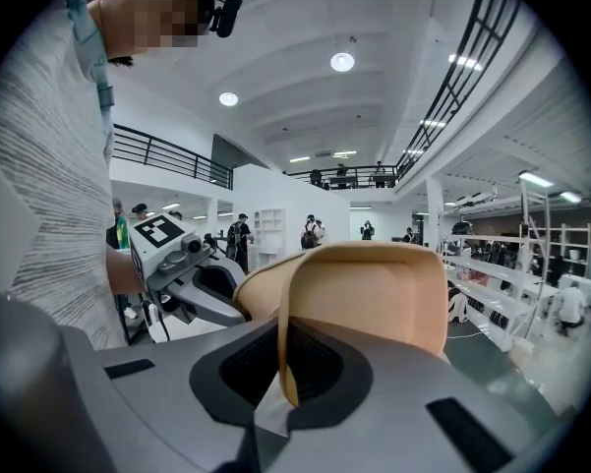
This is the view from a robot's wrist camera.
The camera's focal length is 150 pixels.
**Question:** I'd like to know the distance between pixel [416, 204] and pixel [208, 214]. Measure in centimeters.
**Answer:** Around 750.8cm.

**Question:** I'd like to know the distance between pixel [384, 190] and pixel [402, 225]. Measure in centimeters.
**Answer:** Around 172.1cm.

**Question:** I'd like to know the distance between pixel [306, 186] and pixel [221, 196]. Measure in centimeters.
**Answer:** Around 267.0cm.

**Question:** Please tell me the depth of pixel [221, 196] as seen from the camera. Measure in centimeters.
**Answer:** About 435.9cm.

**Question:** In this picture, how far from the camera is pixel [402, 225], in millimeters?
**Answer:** 5228mm or so.

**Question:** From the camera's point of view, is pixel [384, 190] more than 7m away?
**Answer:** no

